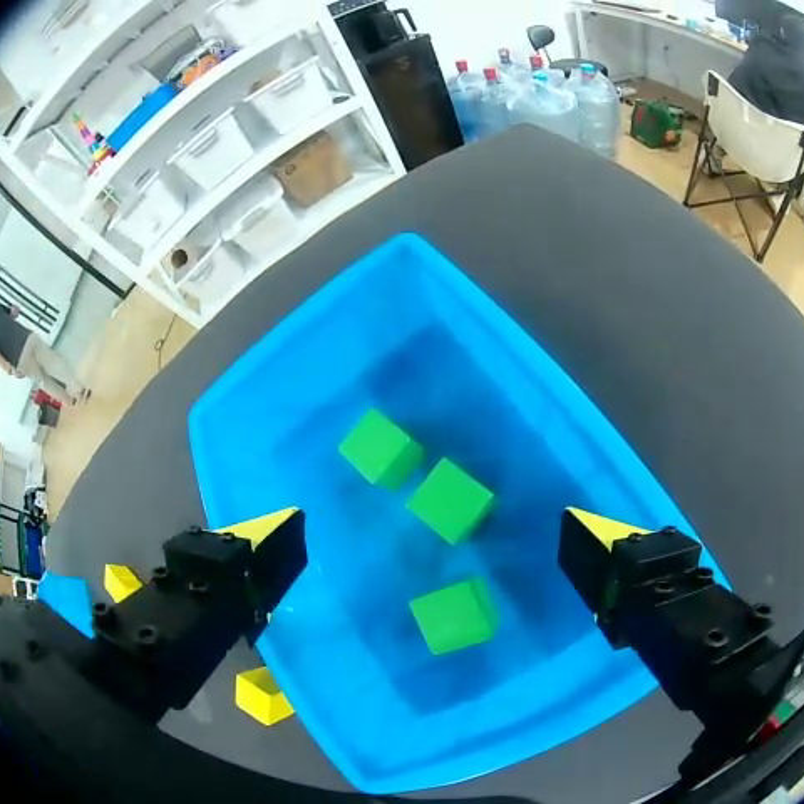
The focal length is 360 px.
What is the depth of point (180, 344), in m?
1.47
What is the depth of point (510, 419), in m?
0.19
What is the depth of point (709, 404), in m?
0.17
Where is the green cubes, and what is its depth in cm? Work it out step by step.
Location: (448, 499)
Endpoints: (431, 528), (471, 476)
Span in pixels = √((471 - 431)² + (528 - 476)²) = 66 px
Real span ≈ 3.0 cm
Distance = focal length × real span / span in pixels = 360 × 3.0 / 66 = 16.4 cm
